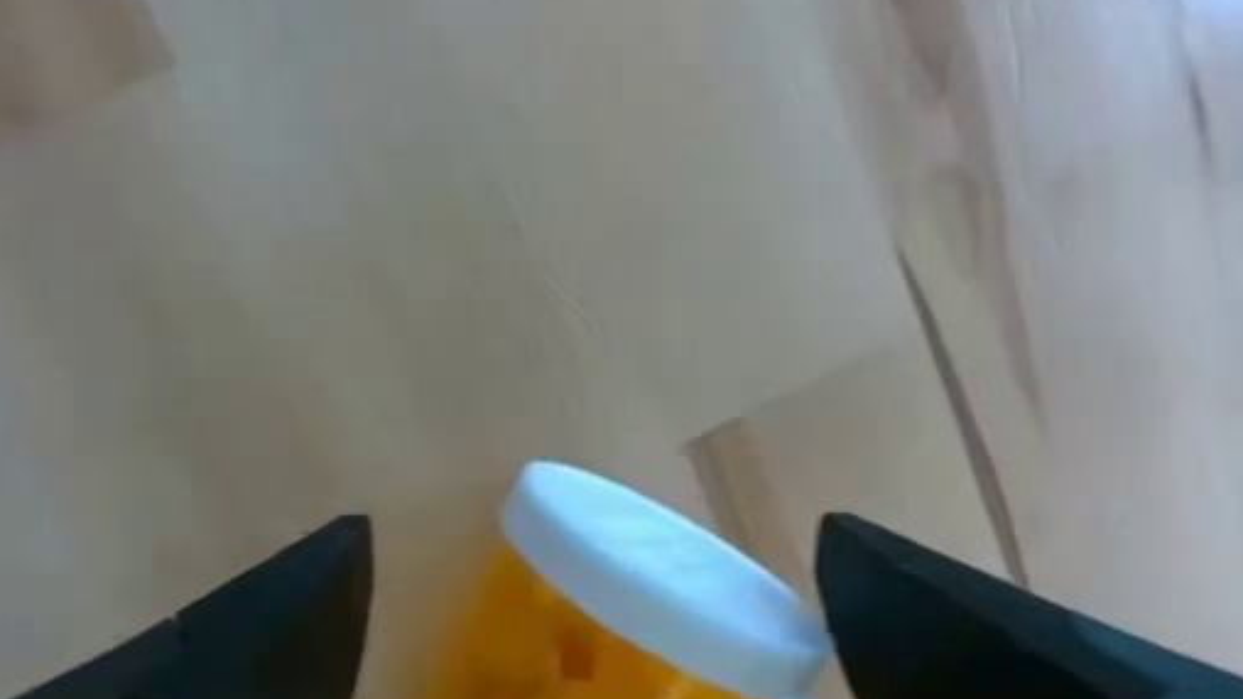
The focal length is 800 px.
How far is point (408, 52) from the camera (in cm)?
10.8
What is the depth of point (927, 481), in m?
0.127
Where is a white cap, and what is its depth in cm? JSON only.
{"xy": [660, 582], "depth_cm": 9.3}
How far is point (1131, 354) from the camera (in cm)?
12.8
